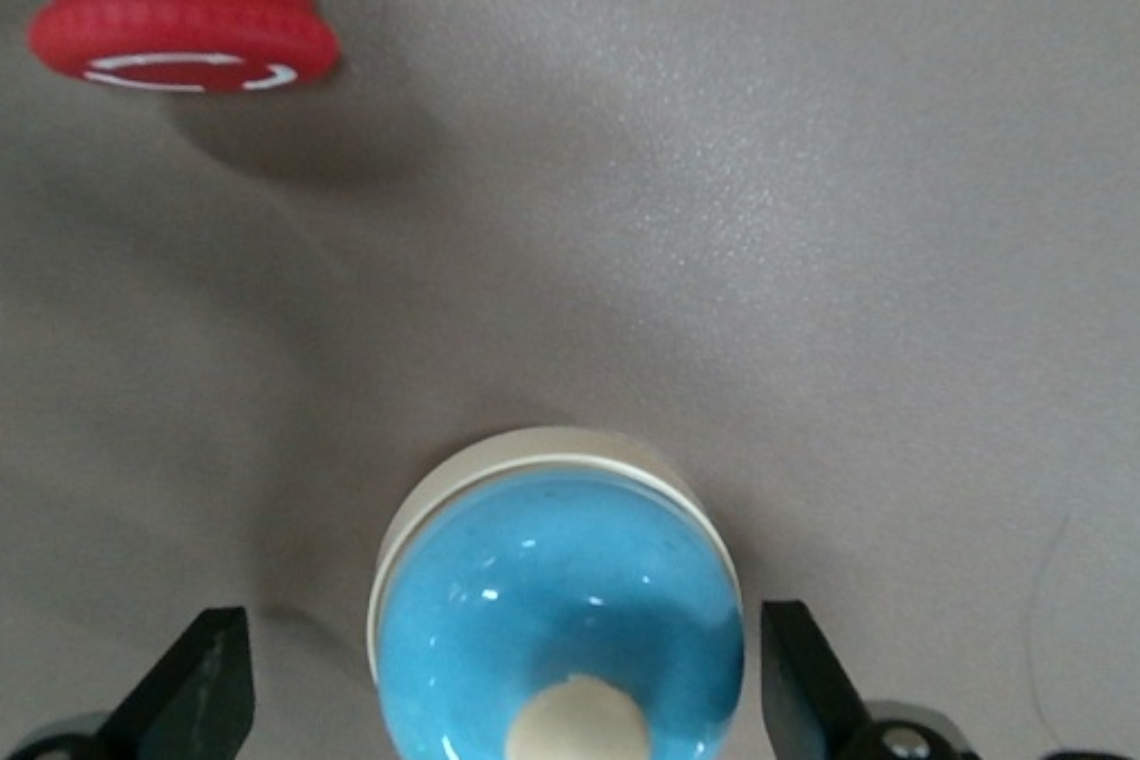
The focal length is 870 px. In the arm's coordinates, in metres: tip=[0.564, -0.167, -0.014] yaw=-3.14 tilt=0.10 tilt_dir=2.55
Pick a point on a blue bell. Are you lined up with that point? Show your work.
Blue bell: pixel (558, 660)
Spot straight below the gripper: (505, 619)
Offset right in the picture: about 0.006 m
Offset up in the picture: about 0.017 m, after correcting for the viewing angle (in raw pixels, the point is below the landing spot)
Picture right, in the arm's axes = (cos(yaw), sin(yaw)) = (cos(-3.14), sin(-3.14)) = (-1.000, -0.002)
Picture up, in the arm's axes = (-sin(yaw), cos(yaw)) = (0.002, -1.000)
Move = offset right * picture right + offset up * picture up = 0.006 * (-1.000, -0.002) + 0.017 * (0.002, -1.000) = (-0.006, -0.017) m
Target = tip + move = (0.564, -0.167) + (-0.006, -0.017) = (0.558, -0.184) m
Distance to move = sqrt((-0.006)^2 + (-0.017)^2) = 0.018 m
Lined up (within 0.02 m)? 0.018 < 0.02, so yes
